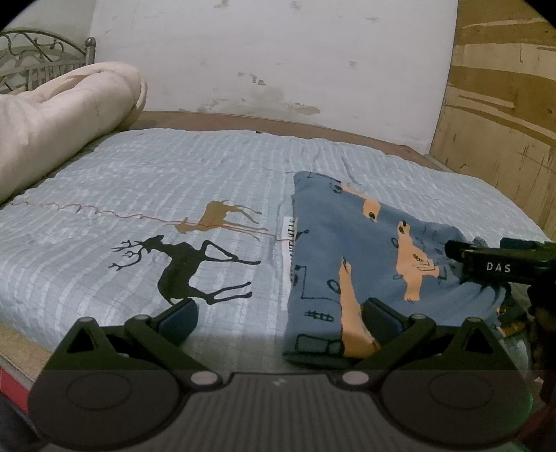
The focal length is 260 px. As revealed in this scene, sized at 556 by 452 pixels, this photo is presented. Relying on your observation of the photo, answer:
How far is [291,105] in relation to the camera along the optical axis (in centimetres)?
131.3

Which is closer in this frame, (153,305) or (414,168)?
(153,305)

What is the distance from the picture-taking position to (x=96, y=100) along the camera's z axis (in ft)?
1.39

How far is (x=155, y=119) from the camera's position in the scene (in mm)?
1045

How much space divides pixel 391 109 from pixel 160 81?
1.39 metres

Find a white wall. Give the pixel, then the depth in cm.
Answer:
[271, 56], 115.5 cm

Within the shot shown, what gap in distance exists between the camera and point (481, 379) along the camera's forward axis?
44 millimetres

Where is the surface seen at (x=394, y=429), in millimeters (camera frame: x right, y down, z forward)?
(23, 38, 37)

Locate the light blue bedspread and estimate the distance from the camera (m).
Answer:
(173, 167), 0.377 m

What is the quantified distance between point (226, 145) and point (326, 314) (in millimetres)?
462

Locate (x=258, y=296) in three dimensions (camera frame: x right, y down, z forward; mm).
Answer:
(-14, 35, 160)

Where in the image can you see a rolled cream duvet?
(58, 115)

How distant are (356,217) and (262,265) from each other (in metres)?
0.09

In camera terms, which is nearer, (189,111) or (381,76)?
(381,76)

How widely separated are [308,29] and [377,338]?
1.52m

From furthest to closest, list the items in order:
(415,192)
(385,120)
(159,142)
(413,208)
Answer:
(385,120) → (159,142) → (415,192) → (413,208)

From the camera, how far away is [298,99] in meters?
1.29

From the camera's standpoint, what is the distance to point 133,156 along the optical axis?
0.41 meters

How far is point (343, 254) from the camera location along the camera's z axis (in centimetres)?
18.1

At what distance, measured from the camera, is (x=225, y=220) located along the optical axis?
24.2 cm

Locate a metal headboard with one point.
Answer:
[38, 56]

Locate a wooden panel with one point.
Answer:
(500, 104)
